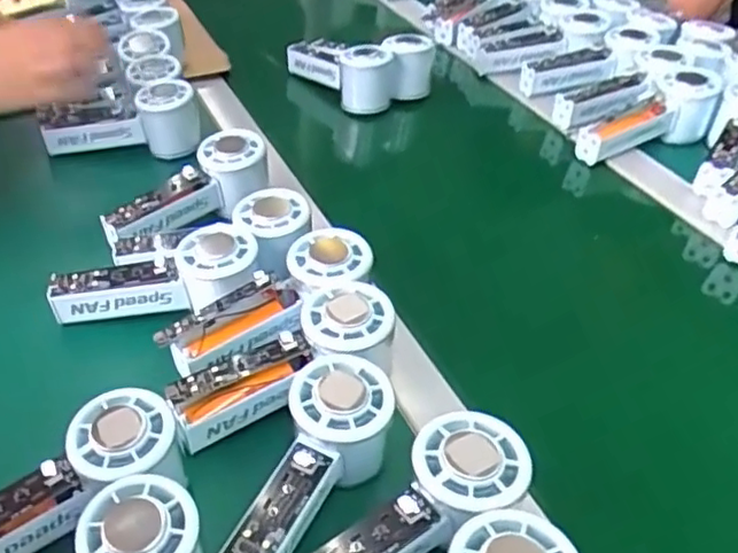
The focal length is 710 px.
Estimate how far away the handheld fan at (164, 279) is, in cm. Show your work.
Opposite edges: (52, 314), (258, 248)
Physical size ~ 15.4 cm
Size in pixels = sqrt((258 - 52)**2 + (314 - 248)**2) = 216 px
Distance from the camera = focal length * physical size / size in pixels = 710 * 15.4 / 216 = 50.6 cm
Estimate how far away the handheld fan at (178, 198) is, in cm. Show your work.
Opposite edges: (110, 244), (258, 134)
Physical size ~ 15.3 cm
Size in pixels = sqrt((258 - 110)**2 + (244 - 134)**2) = 184 px
Distance from the camera = focal length * physical size / size in pixels = 710 * 15.3 / 184 = 59.0 cm
